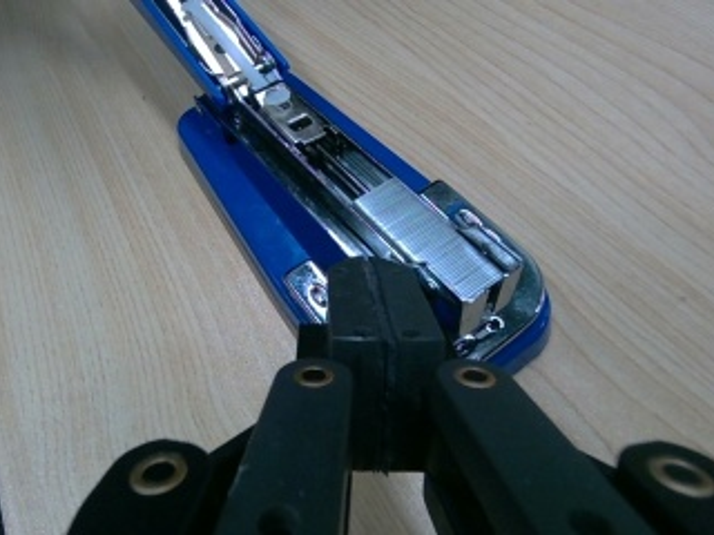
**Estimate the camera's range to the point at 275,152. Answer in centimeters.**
That's 14.0 centimeters.

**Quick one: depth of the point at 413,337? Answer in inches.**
The point at 413,337 sits about 3.0 inches away.

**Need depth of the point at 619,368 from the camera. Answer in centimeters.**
It's 12.4 centimeters away.

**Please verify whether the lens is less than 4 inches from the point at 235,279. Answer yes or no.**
no

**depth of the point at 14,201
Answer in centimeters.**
I'd say 16.4 centimeters.

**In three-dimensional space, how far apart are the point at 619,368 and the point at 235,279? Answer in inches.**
roughly 4.1 inches

